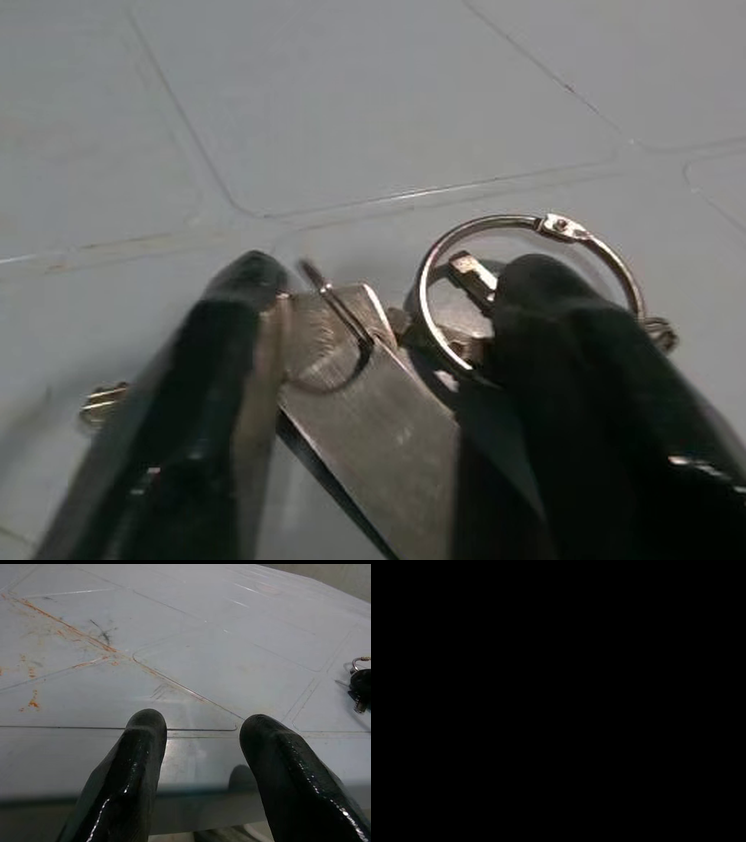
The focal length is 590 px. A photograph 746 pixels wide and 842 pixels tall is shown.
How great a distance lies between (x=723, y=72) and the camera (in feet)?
0.605

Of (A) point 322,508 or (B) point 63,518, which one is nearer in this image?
(B) point 63,518

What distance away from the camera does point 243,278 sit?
0.313 ft

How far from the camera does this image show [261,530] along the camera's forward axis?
8.0 cm

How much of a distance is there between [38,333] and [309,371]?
0.154ft

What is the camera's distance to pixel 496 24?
18.7 cm

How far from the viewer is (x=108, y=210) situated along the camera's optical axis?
0.379ft

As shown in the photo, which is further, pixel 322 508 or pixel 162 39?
pixel 162 39

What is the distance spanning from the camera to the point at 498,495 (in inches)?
3.65

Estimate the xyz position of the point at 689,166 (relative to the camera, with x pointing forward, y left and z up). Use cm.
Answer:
(15.0, -8.0, 2.9)

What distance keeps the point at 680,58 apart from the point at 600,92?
4.2cm

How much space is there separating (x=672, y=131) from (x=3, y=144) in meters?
0.169

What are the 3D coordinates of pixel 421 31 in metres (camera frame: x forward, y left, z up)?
(0.178, -0.015, 0.078)

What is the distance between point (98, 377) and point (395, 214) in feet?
0.214

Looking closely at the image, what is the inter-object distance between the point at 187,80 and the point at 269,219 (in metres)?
0.056

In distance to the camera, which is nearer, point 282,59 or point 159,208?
point 159,208

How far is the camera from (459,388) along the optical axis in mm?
105

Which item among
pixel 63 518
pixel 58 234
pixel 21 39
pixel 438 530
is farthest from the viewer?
pixel 21 39

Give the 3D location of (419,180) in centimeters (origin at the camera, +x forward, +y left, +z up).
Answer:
(13.2, -1.0, 2.3)

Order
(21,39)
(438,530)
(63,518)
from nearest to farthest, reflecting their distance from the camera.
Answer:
(63,518) < (438,530) < (21,39)

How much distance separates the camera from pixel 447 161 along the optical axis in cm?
13.8

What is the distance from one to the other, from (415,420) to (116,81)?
11.4 cm

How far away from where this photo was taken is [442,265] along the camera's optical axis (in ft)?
0.396
